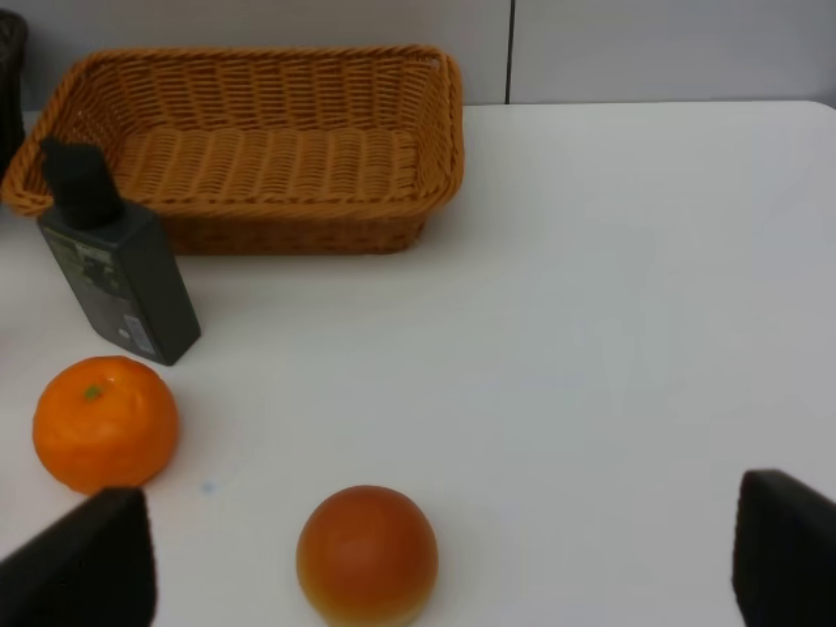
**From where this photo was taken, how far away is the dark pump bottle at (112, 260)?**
422 mm

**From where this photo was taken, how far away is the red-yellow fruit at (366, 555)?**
347 mm

